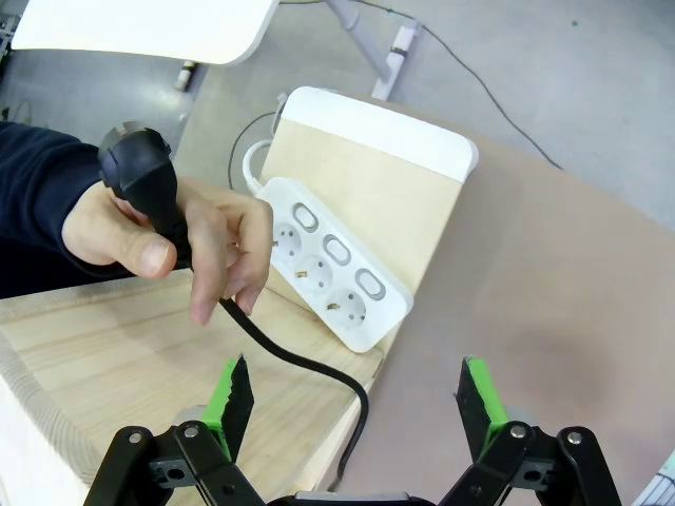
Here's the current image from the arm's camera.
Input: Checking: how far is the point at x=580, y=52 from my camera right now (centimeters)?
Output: 101.7 cm
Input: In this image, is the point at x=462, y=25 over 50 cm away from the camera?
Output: yep
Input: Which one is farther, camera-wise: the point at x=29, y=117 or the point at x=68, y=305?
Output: the point at x=29, y=117
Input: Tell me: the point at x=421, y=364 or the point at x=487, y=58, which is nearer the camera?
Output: the point at x=421, y=364
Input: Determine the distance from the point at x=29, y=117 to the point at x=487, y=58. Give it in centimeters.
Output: 345.4 cm
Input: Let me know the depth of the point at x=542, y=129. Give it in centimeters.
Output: 110.8 cm
